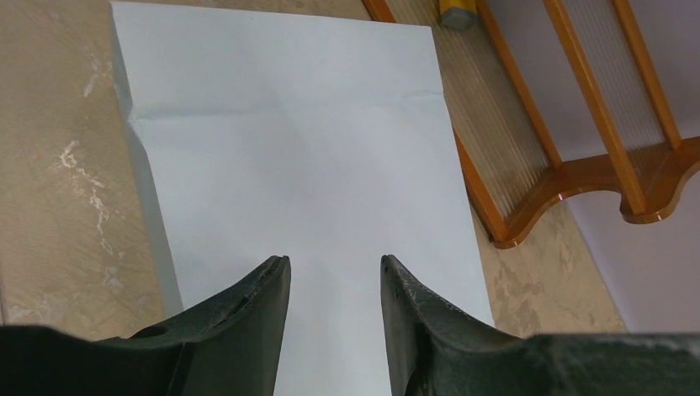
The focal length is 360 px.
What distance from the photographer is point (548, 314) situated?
0.52 metres

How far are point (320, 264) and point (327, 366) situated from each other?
0.06 metres

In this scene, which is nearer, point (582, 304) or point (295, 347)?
point (295, 347)

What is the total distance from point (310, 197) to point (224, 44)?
0.10m

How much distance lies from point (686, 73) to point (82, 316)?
1.952 feet

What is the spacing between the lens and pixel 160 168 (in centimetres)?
17.1

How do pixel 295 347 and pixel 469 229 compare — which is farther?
pixel 469 229

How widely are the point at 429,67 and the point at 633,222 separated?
0.26m

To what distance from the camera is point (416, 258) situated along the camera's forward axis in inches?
9.77

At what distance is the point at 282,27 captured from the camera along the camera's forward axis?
0.21 meters

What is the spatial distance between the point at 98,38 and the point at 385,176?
0.22 metres

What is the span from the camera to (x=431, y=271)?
25.3cm

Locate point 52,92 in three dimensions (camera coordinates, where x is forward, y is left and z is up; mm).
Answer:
(238, 196, 69)

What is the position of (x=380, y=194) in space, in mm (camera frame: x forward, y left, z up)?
(240, -20, 2)

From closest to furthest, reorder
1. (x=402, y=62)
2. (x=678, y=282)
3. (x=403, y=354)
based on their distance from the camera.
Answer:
(x=403, y=354)
(x=402, y=62)
(x=678, y=282)

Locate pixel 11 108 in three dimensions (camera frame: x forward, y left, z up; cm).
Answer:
(22.6, 21.2, 5.6)

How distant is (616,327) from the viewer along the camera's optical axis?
0.62 m

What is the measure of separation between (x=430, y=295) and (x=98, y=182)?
0.25 meters

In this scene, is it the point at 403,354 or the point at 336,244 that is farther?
the point at 336,244

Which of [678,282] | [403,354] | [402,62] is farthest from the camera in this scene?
[678,282]

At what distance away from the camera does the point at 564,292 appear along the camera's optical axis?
542 millimetres

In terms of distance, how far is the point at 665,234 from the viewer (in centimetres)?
51.3

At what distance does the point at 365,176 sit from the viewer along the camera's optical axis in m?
0.24
